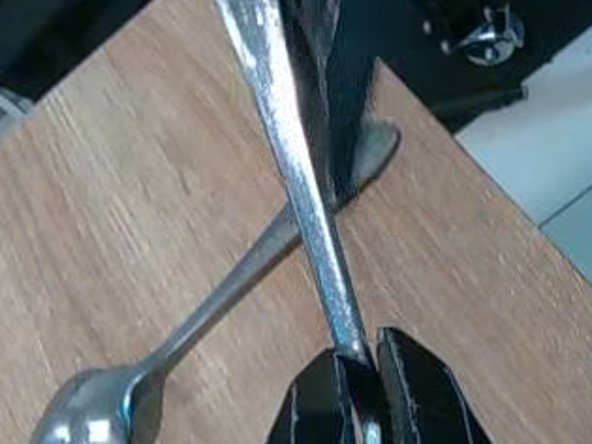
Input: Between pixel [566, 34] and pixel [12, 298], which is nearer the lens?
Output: pixel [12, 298]
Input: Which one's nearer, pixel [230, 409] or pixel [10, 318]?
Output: pixel [230, 409]
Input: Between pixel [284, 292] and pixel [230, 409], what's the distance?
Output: 4.3 centimetres
